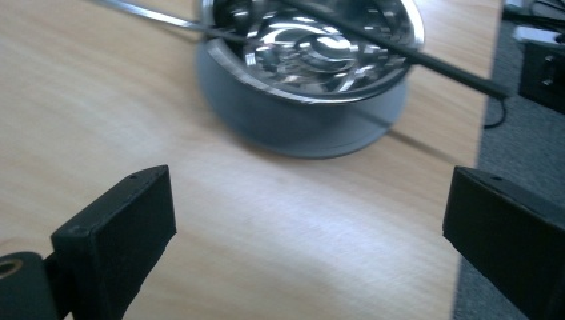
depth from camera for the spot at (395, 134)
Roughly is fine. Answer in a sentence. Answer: The camera sees the spot at (395, 134) at a depth of 20 cm.
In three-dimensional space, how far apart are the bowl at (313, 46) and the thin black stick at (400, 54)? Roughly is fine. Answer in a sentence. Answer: A straight line from the bowl at (313, 46) to the thin black stick at (400, 54) would be 7 cm long.
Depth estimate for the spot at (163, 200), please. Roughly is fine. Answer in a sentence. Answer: The camera is separated from the spot at (163, 200) by 8 cm.
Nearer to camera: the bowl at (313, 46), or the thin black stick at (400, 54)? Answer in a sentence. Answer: Between the bowl at (313, 46) and the thin black stick at (400, 54), the one closer to the camera is the thin black stick.
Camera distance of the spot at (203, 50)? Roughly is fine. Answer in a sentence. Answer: From the lens, the spot at (203, 50) is about 21 cm away.
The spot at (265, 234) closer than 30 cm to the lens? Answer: yep
